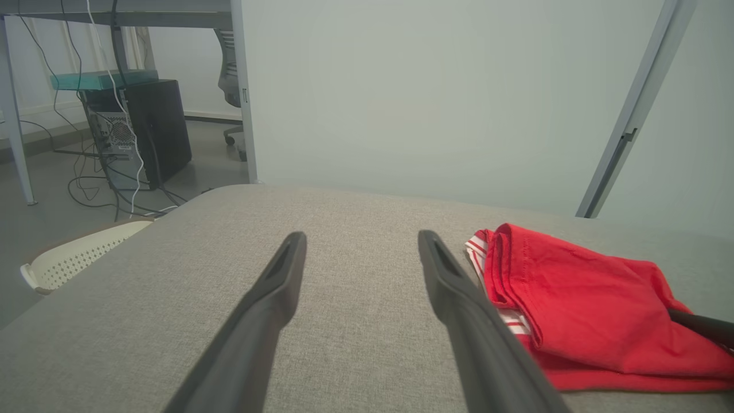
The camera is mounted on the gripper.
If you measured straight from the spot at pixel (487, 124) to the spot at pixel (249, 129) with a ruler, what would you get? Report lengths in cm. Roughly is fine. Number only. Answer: 63
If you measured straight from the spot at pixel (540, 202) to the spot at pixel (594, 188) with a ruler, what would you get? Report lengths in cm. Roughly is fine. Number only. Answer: 14
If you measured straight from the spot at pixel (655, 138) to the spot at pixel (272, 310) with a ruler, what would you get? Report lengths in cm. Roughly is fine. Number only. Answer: 100
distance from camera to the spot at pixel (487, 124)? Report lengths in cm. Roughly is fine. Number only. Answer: 71
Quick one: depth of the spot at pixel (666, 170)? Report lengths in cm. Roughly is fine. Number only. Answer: 72
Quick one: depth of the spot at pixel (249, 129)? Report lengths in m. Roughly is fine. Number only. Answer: 0.76
